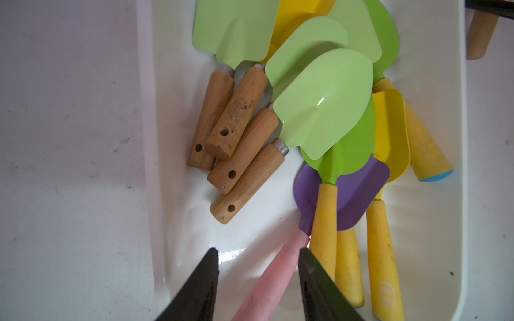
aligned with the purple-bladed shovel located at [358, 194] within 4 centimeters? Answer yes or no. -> No
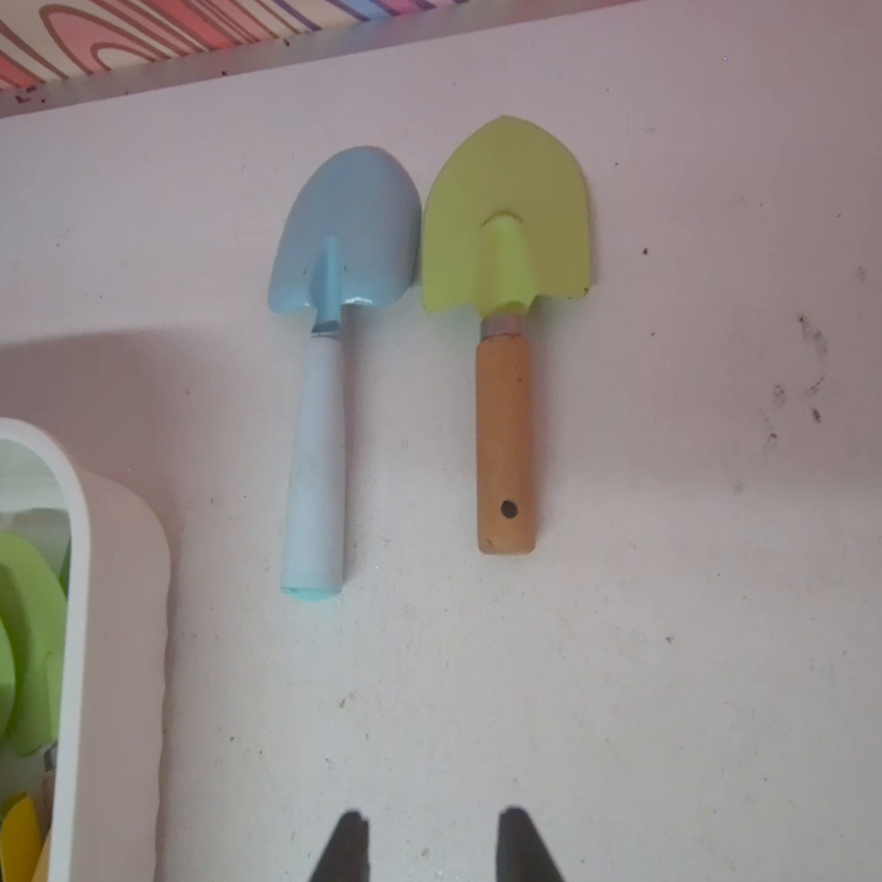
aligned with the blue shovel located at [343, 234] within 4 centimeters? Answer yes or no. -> No
